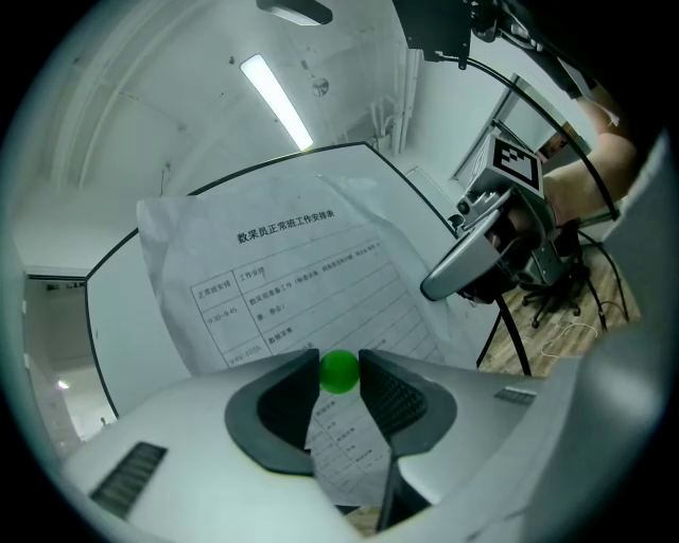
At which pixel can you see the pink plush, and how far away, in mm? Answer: I can't spot any pink plush.
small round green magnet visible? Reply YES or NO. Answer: YES
